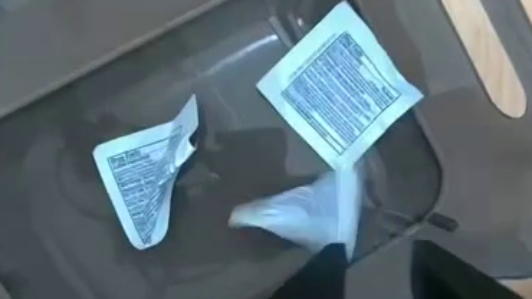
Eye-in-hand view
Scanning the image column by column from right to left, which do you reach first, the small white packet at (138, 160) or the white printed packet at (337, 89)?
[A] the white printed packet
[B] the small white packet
A

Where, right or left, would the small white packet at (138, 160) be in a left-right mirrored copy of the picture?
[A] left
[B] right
B

